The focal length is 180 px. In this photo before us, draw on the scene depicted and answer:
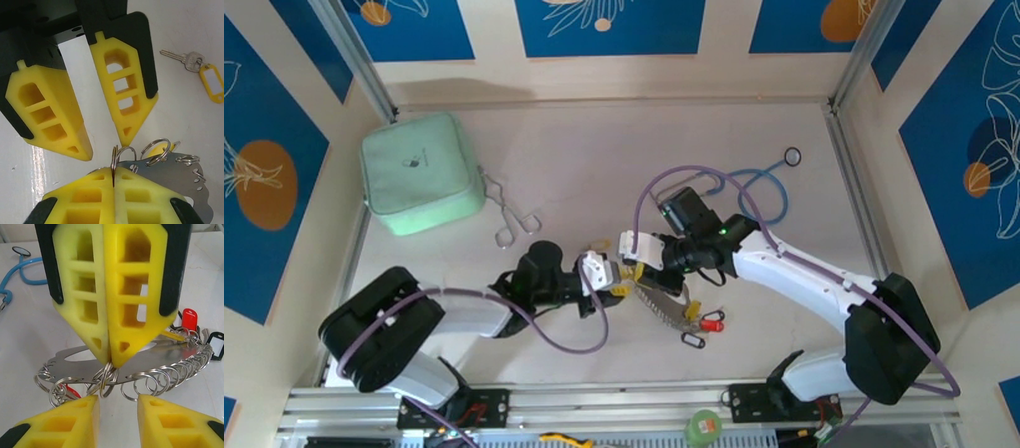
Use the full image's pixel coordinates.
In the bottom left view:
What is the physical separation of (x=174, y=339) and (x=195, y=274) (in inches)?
7.64

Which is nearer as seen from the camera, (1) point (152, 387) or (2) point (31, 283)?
(1) point (152, 387)

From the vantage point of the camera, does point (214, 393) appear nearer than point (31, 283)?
Yes

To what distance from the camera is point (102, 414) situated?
0.593 feet

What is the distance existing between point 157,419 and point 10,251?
25.43 inches

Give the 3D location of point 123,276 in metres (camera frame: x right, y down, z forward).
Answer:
(0.004, -0.021, 0.063)

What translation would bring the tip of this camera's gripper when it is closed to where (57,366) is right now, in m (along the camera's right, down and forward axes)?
(-0.041, -0.014, 0.035)

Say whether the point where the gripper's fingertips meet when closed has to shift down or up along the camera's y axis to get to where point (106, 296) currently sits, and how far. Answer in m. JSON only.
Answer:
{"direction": "up", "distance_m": 0.049}

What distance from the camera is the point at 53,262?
0.222 ft

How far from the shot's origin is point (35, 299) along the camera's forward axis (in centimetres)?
34.1

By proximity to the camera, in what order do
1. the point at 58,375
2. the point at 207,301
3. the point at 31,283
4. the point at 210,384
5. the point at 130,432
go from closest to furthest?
the point at 58,375
the point at 130,432
the point at 210,384
the point at 207,301
the point at 31,283

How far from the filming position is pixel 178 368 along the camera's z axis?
0.466ft

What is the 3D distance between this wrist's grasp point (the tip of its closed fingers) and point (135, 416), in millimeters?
94

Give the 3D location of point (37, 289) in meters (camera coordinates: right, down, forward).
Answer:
(-0.149, -0.094, 0.368)

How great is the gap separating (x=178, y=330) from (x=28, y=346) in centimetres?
20.4

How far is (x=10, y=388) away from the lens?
0.22 metres

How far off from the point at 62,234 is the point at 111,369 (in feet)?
0.19

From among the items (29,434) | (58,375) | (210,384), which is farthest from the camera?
(210,384)

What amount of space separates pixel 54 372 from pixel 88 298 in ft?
0.22

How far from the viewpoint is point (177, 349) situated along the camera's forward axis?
0.17 metres

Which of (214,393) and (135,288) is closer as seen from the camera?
(135,288)

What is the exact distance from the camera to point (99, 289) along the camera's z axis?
0.217 ft

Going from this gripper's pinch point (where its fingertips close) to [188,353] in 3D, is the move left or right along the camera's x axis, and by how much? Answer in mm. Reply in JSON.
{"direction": "right", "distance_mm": 67}

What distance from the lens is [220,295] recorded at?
0.28 metres

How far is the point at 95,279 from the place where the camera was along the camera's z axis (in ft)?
0.21

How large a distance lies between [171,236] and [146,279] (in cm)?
1.7

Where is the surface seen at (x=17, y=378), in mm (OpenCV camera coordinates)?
(-115, 51, 224)
